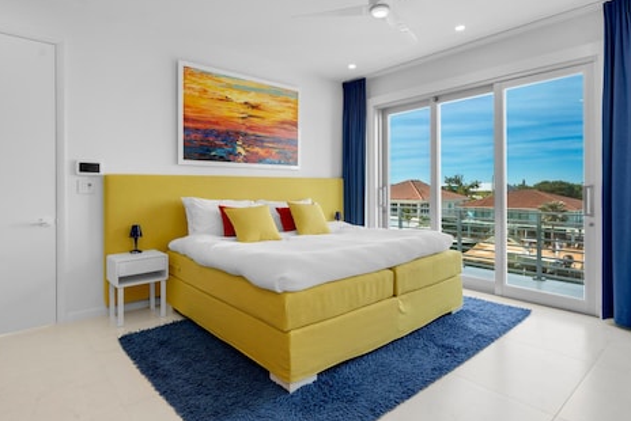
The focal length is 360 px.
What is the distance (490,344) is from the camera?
261 centimetres

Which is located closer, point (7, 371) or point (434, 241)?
point (7, 371)

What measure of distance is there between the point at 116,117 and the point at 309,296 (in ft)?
8.35

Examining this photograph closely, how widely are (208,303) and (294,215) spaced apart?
4.48ft

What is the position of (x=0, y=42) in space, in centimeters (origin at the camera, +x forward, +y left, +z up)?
(285, 240, 129)

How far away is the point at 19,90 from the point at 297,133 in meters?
2.66

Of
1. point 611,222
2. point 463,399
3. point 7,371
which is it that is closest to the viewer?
point 463,399

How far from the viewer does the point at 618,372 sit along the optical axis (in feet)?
7.08

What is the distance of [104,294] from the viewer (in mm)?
3365

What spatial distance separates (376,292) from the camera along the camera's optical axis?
8.12ft

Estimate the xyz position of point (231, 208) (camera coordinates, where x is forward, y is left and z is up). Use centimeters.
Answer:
(341, 77, 3)

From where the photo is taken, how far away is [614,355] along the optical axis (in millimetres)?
2384

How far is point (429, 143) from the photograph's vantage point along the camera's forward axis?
14.3 ft

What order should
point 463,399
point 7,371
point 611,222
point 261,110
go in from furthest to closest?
point 261,110, point 611,222, point 7,371, point 463,399

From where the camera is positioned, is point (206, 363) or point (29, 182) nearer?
point (206, 363)

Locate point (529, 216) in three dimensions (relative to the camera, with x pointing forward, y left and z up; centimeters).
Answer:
(355, -217, -6)

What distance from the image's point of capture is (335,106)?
508 cm

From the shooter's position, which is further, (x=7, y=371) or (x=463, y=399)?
(x=7, y=371)

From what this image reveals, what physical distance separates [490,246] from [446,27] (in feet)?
7.63

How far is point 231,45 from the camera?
3892 mm

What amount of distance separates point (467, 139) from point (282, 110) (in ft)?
7.27

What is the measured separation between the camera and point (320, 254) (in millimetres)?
2281

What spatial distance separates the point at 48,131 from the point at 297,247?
226cm
